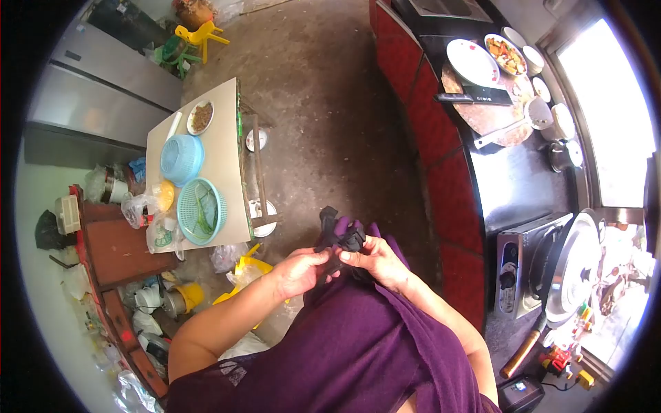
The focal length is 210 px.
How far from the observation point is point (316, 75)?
50.41 inches

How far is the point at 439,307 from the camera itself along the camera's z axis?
30.1 cm

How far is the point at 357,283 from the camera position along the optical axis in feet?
1.159

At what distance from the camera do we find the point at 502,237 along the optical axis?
0.478 m

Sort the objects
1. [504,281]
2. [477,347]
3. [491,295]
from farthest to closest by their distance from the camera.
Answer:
[491,295] > [504,281] > [477,347]

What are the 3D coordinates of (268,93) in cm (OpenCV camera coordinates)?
(-53.2, -85.0, 138.2)

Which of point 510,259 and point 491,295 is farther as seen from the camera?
point 491,295

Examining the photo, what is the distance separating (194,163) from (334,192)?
2.736 feet

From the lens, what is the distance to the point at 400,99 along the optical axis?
1.127 meters

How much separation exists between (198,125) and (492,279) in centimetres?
133.8

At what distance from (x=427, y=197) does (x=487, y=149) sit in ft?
2.413

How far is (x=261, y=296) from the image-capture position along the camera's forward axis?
0.968ft

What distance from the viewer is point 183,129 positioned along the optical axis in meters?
0.815

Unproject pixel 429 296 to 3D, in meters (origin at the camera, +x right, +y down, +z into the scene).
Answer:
(0.155, 0.156, 0.310)

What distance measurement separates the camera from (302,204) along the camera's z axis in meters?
1.315

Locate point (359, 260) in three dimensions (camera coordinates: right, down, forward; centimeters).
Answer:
(3.4, 9.0, 33.3)

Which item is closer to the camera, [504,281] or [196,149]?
[504,281]

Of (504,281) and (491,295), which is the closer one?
(504,281)

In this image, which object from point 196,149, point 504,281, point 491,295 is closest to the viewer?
point 504,281

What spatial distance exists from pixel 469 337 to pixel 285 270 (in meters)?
0.340

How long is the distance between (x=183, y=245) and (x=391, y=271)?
86.1 cm

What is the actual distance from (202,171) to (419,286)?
1118 millimetres

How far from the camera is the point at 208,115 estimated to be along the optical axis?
30.54 inches
